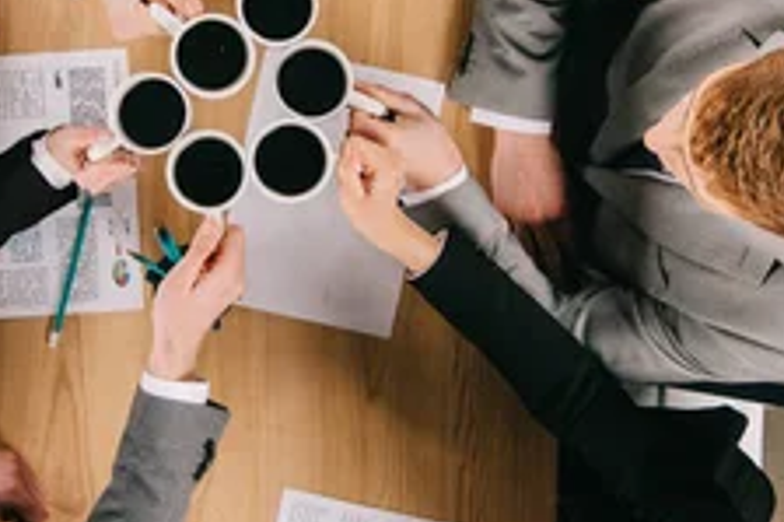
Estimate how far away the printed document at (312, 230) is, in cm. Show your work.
Opposite edges: (355, 64), (300, 321)
True size ~ 31.7 cm
Apparent size = sqrt((355 - 300)**2 + (321 - 64)**2) = 263 px
Focal length ~ 1370 px
Depth = focal length * true size / apparent size = 1370 * 31.7 / 263 = 165.1 cm
